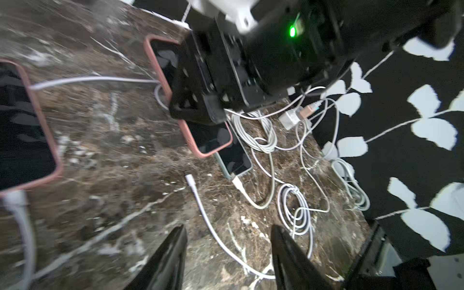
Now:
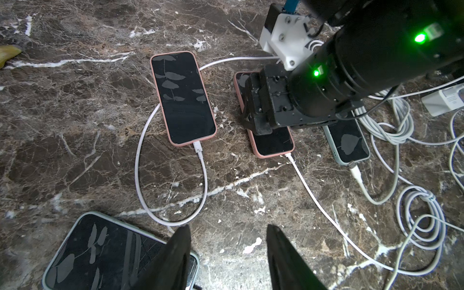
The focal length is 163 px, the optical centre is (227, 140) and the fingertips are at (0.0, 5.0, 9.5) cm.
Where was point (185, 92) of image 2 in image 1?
out of view
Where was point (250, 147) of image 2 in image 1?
[123, 181]
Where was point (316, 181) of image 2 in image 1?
[209, 202]
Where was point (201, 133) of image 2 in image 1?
[23, 178]
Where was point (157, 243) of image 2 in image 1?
out of view
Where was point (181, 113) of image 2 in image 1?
out of view
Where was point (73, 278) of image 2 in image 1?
out of view
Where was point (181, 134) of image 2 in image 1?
out of view
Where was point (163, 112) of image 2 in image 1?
out of view
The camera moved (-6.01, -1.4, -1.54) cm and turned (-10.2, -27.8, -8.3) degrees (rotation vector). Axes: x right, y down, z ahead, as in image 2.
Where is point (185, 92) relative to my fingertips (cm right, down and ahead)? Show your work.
In image 1: out of view, so can't triangulate
Estimated depth: about 25.8 cm
Right of the camera: about -6.7 cm
Down from the camera: about -7.2 cm
From the fingertips = (right, down, depth) - fingertips = (-6.7, -7.2, 25.8) - (0.0, 5.0, 9.5) = (-6.7, -12.2, 16.3) cm
Between the fingers? no
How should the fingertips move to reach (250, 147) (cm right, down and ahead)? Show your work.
In image 1: (123, 181)
Lens distortion: small
Without the rotation = (123, 181) rotated by (10.2, 27.8, 8.3) degrees = (212, 139)
Shift in x = 212 - 250 = -38 px
Pixels from centre = 212 - 227 = -15 px
Depth = (focal length * move right - pixels from centre * move ahead) / shift = (163 * (-6.01) - (-15) * (-1.54)) / (-38) = (-979.63 - 23.1) / (-38) = -1002.73 / (-38) = 26.4 cm
Right of the camera = (x - centre x) * depth / focal length = (250 - 227) * 26.4 / 163 = 3.7 cm
Down from the camera = (y - centre y) * depth / focal length = (147 - 140) * 26.4 / 163 = 1.1 cm
From the fingertips = (right, down, depth) - fingertips = (3.7, 1.1, 26.4) - (0.0, 5.0, 9.5) = (3.7, -3.9, 16.9) cm
Between the fingers? no
